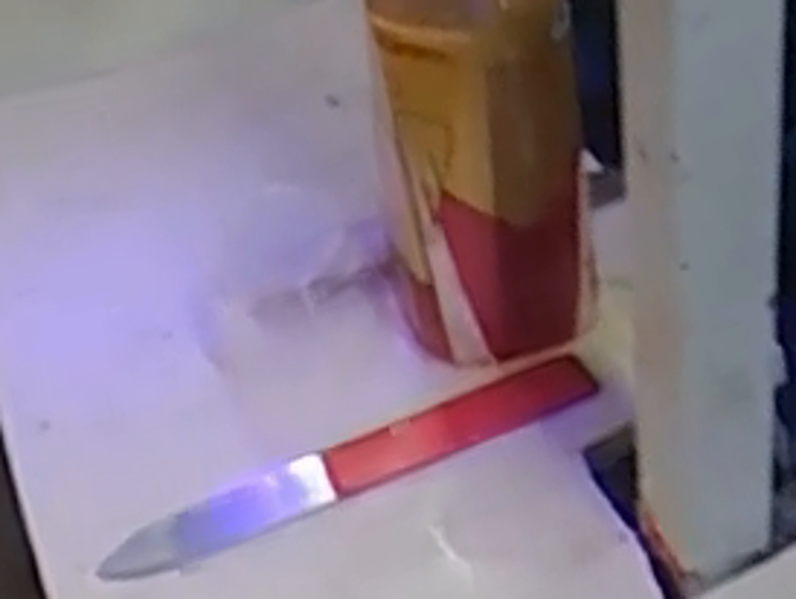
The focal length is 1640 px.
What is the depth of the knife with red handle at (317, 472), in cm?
54.6
